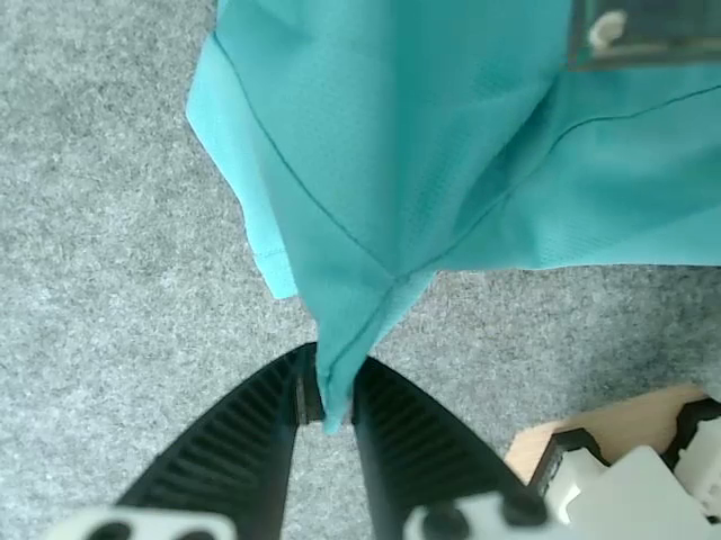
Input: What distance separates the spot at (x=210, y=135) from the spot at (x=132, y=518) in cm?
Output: 12.1 centimeters.
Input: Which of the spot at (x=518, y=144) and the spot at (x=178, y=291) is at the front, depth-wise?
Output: The spot at (x=518, y=144).
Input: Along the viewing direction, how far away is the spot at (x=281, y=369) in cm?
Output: 12.0 centimeters.
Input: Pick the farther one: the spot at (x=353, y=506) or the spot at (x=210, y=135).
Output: The spot at (x=353, y=506).
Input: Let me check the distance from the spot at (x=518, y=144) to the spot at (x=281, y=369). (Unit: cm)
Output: 9.8 centimeters.
